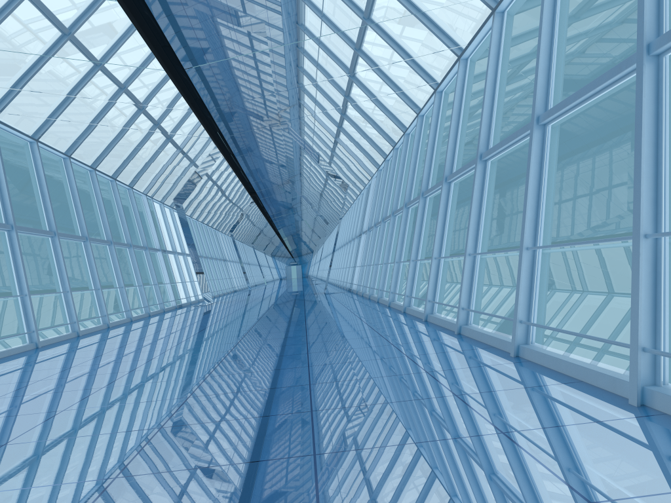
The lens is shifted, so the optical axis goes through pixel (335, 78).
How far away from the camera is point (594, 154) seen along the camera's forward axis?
35.2 meters

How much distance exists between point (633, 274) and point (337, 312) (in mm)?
9709

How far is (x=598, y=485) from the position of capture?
2211 mm

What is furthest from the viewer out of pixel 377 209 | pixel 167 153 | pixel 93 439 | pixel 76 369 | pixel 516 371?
pixel 377 209

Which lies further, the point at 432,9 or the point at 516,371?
the point at 432,9

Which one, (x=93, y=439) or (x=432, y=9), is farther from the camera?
(x=432, y=9)

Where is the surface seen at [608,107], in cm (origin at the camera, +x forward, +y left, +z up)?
(3824, -1881, -196)

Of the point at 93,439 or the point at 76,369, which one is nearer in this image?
the point at 93,439

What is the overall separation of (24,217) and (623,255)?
3439cm

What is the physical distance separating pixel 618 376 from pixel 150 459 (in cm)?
290

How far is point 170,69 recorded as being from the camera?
25.1ft

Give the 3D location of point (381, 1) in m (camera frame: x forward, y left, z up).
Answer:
(7.06, -0.58, 0.98)

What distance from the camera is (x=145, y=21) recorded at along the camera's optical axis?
6216 mm

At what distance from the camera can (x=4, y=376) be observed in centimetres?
681

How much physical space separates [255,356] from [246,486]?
439cm

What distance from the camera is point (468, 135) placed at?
28.7 meters

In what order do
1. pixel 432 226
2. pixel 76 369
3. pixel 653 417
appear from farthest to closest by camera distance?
pixel 432 226, pixel 76 369, pixel 653 417

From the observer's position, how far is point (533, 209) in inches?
220

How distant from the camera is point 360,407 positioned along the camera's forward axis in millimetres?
3773

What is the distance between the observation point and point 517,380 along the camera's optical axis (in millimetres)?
4175

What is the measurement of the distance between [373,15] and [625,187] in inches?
1335

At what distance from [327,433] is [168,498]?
1.05 meters

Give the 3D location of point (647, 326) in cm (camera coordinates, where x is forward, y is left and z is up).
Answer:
(340, -191, -152)
